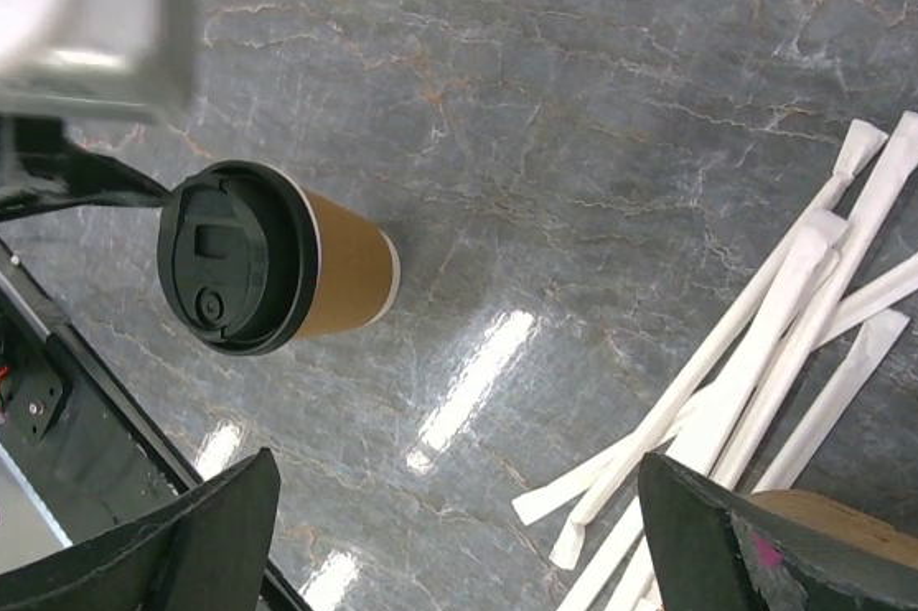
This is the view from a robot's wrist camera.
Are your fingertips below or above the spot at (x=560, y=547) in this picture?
above

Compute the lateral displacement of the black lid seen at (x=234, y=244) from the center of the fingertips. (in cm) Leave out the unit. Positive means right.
-9.7

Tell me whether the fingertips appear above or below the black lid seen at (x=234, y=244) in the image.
below

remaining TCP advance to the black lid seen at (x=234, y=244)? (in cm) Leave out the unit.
14.6

